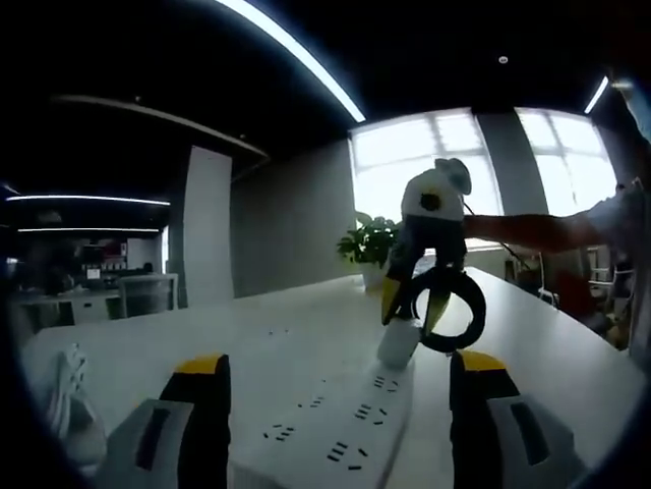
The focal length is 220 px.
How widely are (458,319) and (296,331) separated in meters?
0.344

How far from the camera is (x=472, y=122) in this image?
1.786 meters

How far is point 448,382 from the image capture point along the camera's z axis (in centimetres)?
18.5

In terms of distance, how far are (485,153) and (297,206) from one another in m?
2.414

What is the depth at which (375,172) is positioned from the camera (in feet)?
7.768

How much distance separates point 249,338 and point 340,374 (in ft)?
0.869

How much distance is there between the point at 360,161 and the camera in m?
2.436

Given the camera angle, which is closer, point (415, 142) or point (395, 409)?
point (395, 409)

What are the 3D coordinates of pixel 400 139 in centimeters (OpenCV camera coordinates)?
(76.2, -140.5, 220.7)

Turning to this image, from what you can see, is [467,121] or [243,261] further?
[243,261]

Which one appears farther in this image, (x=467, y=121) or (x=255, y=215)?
(x=255, y=215)

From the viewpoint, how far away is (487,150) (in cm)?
172.1

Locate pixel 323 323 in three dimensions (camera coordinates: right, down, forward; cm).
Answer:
(-2.9, 15.4, 48.5)

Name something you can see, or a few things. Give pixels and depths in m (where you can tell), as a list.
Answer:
- white desk (153, 357)
- long white power strip (341, 428): 0.113 m
- white charger (396, 343): 0.195 m
- potted plant (366, 245): 0.972 m

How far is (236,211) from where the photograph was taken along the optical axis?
10.525 ft

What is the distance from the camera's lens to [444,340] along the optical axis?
181 mm

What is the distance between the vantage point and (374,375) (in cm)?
18.3

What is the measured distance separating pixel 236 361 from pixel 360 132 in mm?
2805
